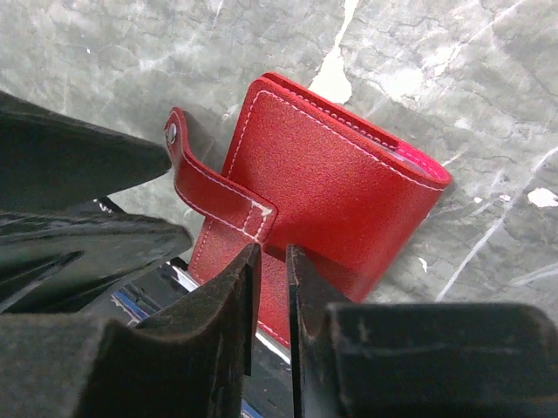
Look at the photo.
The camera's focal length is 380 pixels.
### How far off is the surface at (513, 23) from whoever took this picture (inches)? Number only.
4.1

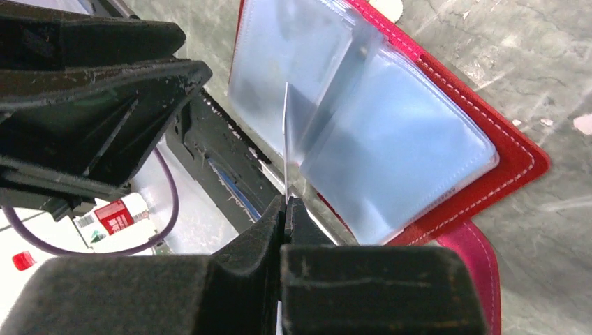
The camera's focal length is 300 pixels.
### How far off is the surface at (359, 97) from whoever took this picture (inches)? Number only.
5.2

